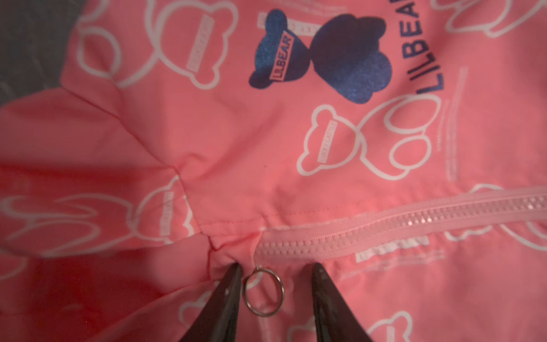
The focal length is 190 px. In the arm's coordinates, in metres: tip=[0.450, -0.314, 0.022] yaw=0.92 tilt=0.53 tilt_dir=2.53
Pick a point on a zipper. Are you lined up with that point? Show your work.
Zipper: pixel (385, 224)
Where the gripper would land: (274, 275)
Gap right in the image ≈ 0.055 m
Gap up in the image ≈ 0.023 m
Image right, in the arm's axes = (cos(yaw), sin(yaw)) = (cos(0.92), sin(0.92)) = (0.606, 0.796)
Image up, in the arm's axes = (-sin(yaw), cos(yaw)) = (-0.796, 0.606)
Move = gap right × image right + gap up × image up = 0.055 × (0.606, 0.796) + 0.023 × (-0.796, 0.606) = (0.015, 0.058) m
New position = tip + move = (0.450, -0.314) + (0.015, 0.058) = (0.465, -0.256) m
Distance to move = √(0.015² + 0.058²) = 0.060 m
Lined up (within 0.02 m)? 0.060 ≥ 0.02, so no
